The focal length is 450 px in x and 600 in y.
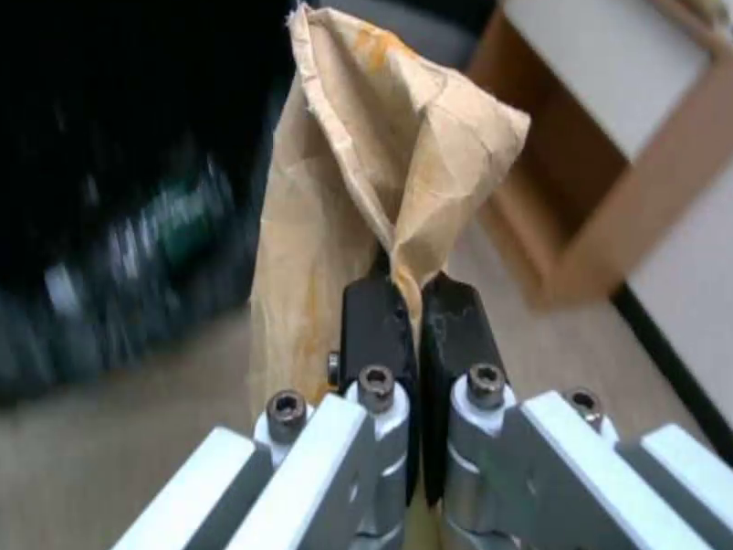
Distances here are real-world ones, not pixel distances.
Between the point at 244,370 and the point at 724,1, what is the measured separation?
3.364 ft

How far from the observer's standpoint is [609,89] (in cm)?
74.2

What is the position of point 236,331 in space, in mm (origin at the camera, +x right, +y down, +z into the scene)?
(-167, 54, 568)

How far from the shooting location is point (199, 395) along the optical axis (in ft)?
1.64

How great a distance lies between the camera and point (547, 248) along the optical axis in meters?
0.94

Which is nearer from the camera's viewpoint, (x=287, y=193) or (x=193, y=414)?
(x=287, y=193)

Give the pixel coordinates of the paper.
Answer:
(361,210)

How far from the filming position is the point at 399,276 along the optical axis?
113 millimetres

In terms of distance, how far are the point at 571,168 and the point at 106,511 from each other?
1114mm

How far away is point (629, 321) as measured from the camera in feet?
3.44

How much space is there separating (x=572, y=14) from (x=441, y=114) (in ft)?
2.68

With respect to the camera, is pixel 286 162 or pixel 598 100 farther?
pixel 598 100

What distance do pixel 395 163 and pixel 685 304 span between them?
1.07 metres

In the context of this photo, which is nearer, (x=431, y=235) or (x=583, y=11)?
(x=431, y=235)

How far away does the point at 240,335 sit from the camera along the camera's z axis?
567mm

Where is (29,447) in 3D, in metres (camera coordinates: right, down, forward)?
(-0.308, 0.118, 0.398)

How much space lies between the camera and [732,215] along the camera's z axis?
87.7 cm

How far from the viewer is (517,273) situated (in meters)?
0.93
